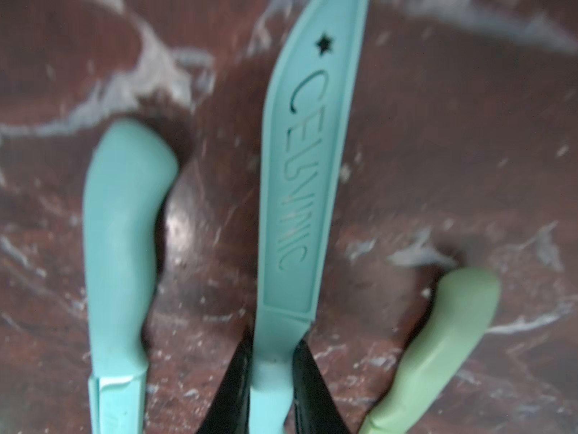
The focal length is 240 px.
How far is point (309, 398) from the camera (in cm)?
6.9
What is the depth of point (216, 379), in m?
0.106
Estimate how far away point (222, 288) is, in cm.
8.5
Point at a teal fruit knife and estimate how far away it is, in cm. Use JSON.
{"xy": [313, 77], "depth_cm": 5.7}
